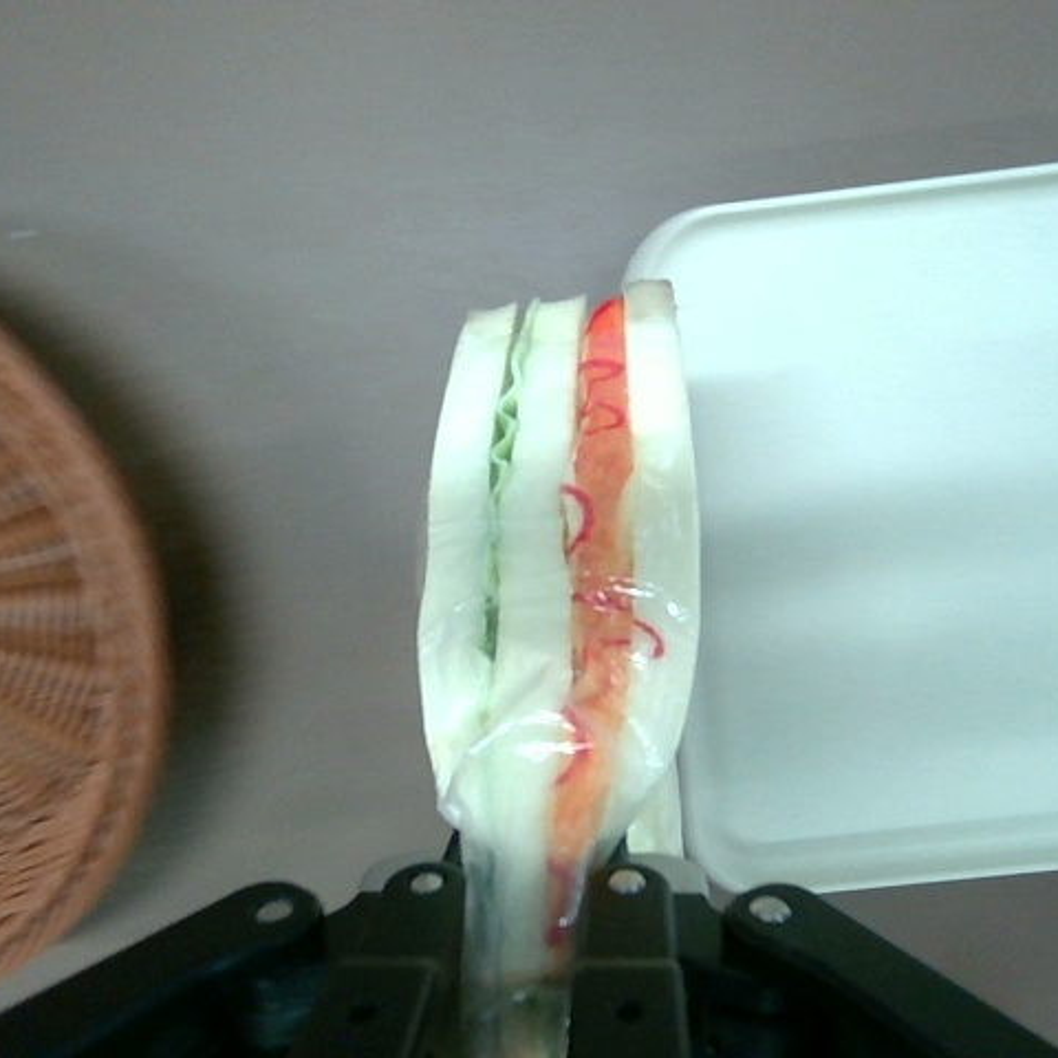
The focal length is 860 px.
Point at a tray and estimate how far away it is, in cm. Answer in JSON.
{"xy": [1010, 549], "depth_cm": 32.4}
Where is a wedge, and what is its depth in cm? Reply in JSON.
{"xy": [560, 631], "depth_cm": 13.3}
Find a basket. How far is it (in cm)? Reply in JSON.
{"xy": [3, 706], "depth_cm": 33.6}
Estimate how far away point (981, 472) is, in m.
0.319
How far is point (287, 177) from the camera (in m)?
0.309
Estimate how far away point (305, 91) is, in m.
0.303
